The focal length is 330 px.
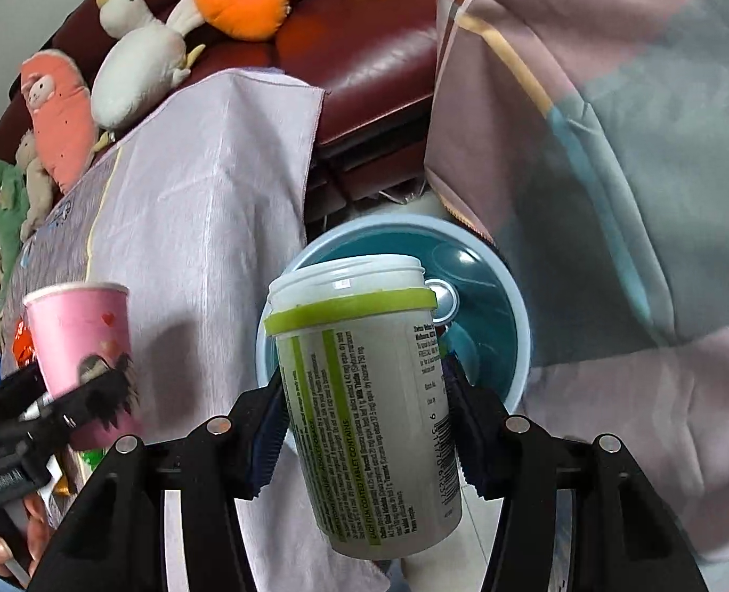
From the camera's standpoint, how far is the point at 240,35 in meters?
0.562

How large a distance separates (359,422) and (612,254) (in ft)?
0.525

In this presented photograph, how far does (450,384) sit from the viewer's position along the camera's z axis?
0.313 feet

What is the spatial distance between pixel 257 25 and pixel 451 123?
2.034 feet

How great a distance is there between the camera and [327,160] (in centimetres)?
55.4

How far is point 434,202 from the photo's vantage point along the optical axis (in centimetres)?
77.1

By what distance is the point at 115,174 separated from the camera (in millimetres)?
398

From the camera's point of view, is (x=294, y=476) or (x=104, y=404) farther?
(x=294, y=476)

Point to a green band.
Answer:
(355, 308)

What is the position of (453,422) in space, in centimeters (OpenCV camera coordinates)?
(2.6, 3.8, 9.0)

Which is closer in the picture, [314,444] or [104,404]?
[314,444]

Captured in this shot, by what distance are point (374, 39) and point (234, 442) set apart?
57.5cm

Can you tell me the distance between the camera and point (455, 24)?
197 mm

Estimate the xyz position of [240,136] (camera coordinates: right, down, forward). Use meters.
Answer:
(-0.152, -0.191, 0.342)

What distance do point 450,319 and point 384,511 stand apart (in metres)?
0.280

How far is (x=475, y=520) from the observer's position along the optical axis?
528 mm

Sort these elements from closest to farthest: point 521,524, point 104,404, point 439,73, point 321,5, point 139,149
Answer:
1. point 521,524
2. point 104,404
3. point 439,73
4. point 139,149
5. point 321,5

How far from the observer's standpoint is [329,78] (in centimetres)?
42.7
